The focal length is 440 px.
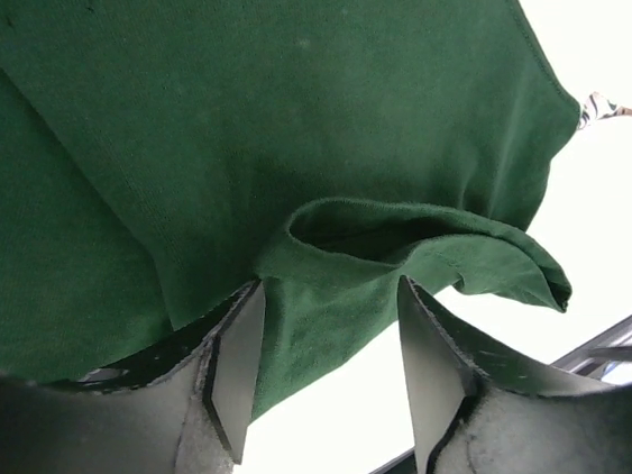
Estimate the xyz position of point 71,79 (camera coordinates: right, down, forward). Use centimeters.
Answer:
(-5.7, -3.7, 10.4)

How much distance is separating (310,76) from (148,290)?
84 mm

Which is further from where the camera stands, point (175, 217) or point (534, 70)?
point (534, 70)

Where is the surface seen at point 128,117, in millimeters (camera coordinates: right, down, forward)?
(-48, -31, 114)

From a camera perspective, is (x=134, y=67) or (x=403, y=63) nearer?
(x=134, y=67)

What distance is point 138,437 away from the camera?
57 millimetres

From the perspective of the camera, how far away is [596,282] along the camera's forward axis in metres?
0.444

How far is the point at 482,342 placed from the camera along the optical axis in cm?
9.4

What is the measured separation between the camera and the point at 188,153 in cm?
12.7

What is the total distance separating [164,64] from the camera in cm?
11.5

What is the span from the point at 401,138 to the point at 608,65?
0.210 metres

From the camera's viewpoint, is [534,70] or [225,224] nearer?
[225,224]

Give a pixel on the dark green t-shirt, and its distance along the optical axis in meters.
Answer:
(249,110), 0.133 meters

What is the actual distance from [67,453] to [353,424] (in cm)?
24.0

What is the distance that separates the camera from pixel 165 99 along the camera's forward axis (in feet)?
0.388

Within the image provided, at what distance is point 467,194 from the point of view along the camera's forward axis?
0.659 feet

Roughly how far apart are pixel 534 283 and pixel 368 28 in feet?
0.488

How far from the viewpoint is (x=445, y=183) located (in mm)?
189
